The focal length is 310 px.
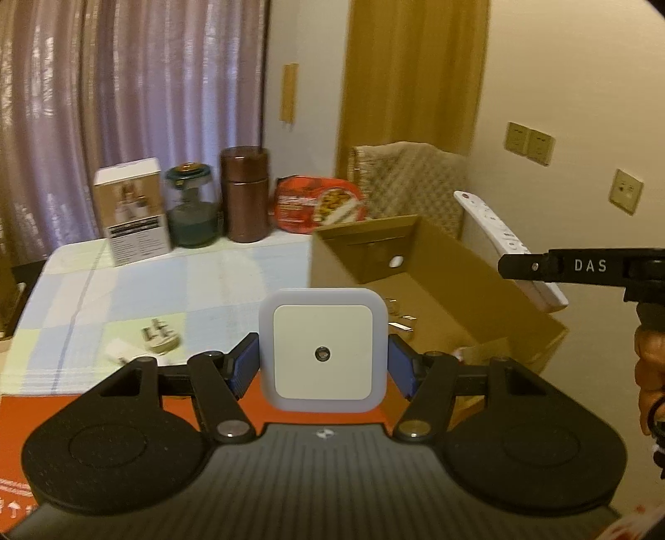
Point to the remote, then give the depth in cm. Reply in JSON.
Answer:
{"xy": [505, 245], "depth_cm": 21.1}

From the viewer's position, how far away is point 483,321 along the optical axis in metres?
0.449

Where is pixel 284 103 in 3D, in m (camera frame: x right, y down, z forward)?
(-0.149, -0.586, 1.020)

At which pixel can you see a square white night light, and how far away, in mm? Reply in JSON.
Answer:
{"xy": [323, 350], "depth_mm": 144}

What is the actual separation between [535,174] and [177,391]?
3.243 ft

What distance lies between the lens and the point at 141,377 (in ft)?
0.252

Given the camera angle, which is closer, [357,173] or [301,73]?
[357,173]

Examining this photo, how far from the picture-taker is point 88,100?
92.8 centimetres

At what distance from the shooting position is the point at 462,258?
0.475 metres

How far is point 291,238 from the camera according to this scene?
0.705 m

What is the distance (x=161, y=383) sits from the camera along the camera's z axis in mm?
85

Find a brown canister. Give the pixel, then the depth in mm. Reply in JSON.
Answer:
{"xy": [245, 194], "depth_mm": 624}

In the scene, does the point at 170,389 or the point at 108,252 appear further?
the point at 108,252

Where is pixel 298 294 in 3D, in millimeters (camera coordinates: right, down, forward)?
(-12, 14, 146)

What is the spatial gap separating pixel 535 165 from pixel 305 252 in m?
0.721

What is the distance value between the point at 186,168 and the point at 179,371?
1.945 ft

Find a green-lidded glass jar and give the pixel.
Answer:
[192,206]

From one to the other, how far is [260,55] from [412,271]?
1.250 m

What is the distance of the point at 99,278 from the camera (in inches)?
20.20

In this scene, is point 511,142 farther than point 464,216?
No

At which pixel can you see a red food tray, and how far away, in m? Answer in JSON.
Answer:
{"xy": [318, 204], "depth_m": 0.699}

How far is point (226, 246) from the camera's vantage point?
65.3 cm

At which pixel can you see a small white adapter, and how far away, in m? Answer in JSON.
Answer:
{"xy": [119, 353], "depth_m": 0.365}
